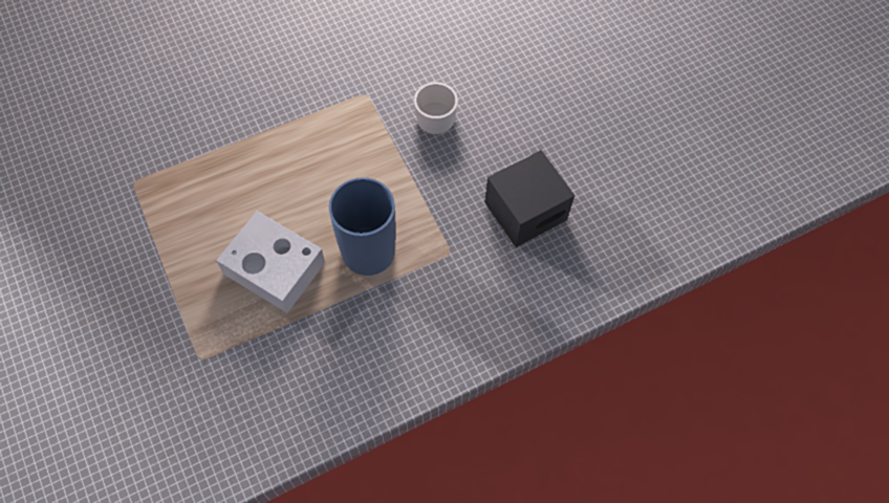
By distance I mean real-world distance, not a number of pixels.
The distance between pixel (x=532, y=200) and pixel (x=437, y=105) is 18 centimetres.
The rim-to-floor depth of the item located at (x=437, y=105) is 3 centimetres.
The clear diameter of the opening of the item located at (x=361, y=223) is 6 centimetres.
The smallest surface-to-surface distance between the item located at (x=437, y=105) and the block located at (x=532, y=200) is 9 centimetres.
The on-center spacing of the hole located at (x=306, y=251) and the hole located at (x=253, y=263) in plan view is 5 centimetres.
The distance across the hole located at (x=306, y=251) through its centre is 1 centimetre.
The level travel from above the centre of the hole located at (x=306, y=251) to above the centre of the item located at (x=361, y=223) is 6 centimetres.
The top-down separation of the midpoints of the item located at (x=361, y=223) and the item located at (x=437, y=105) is 18 centimetres.
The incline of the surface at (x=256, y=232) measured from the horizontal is 0°.
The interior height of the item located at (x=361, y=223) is 9 centimetres.
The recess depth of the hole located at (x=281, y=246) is 2 centimetres.
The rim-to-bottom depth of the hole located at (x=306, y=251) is 1 centimetre.
